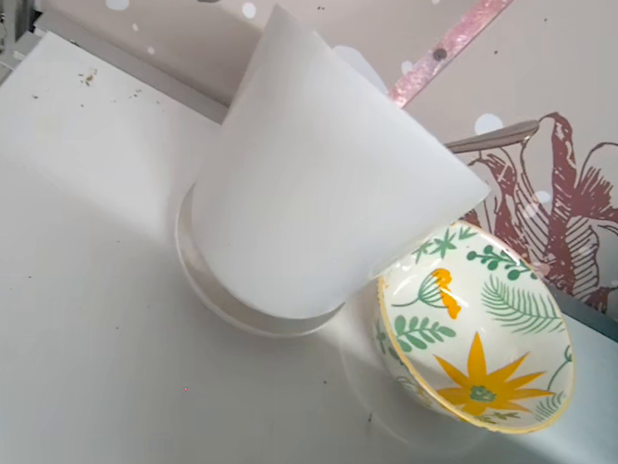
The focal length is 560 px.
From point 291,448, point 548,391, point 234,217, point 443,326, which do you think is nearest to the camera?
point 234,217

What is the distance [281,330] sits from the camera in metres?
0.332

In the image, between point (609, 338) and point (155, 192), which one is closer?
point (155, 192)

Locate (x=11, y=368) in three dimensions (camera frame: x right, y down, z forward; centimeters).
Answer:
(-15.3, 6.6, 26.0)

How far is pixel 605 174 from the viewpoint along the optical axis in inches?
17.38

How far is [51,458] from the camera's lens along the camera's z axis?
249mm

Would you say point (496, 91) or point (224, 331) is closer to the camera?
point (224, 331)

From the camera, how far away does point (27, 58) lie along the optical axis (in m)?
0.362

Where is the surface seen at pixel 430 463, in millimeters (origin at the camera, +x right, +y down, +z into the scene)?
(67, 127, 343)

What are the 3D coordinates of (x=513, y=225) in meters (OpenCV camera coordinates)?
(0.151, -0.003, 0.479)

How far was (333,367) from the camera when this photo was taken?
346 mm

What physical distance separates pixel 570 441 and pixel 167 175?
12.02 inches

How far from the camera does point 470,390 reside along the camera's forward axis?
0.365 meters

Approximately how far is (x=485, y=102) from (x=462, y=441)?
0.210m

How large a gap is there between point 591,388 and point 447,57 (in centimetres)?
25.0

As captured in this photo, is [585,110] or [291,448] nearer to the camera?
[291,448]

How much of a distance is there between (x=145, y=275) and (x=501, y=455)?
0.240 m

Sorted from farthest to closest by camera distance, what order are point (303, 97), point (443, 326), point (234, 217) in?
point (443, 326)
point (234, 217)
point (303, 97)

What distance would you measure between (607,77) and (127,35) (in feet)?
1.071

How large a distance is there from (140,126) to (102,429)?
0.196 metres

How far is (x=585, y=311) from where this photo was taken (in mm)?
496

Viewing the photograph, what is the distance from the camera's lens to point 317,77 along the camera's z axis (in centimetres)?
20.0

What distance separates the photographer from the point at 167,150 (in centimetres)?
37.5
